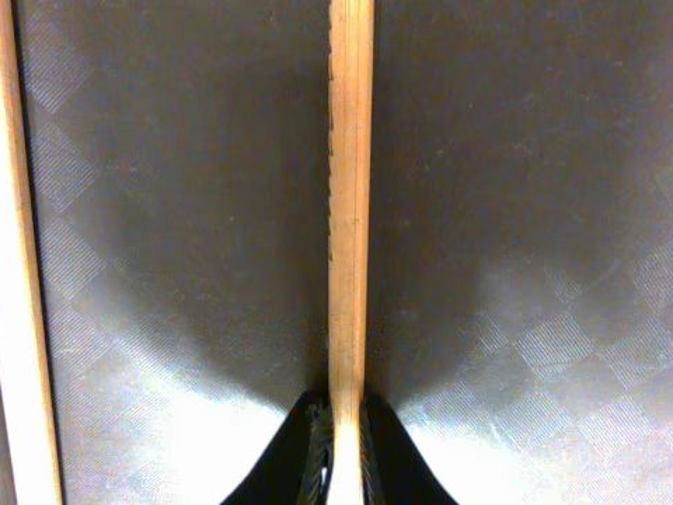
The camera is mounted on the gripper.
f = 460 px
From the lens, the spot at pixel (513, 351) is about 92 mm away.
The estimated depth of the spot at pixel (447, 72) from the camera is 76 mm.
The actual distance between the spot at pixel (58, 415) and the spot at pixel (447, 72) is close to 108 mm.
